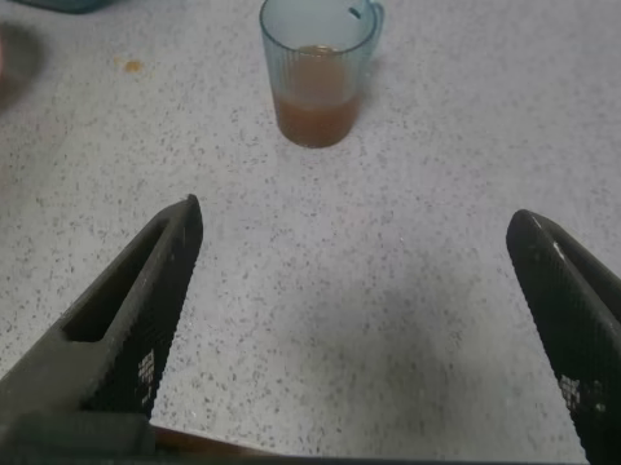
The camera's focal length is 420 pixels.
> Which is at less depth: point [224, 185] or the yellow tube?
not found
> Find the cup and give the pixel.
[320, 71]
